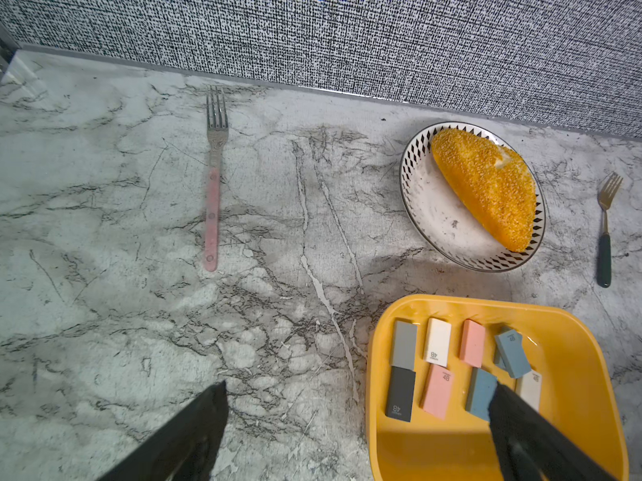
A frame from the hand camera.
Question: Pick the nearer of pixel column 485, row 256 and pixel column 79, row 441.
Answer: pixel column 79, row 441

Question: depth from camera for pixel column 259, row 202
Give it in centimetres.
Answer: 33.0

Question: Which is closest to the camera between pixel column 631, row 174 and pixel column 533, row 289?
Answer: pixel column 533, row 289

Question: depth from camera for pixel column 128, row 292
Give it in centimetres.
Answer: 28.7

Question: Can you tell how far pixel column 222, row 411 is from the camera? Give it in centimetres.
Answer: 9.5

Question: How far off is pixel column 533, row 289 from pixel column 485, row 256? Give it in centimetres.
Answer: 8.0

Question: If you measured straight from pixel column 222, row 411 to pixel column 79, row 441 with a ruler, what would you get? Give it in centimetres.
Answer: 24.4

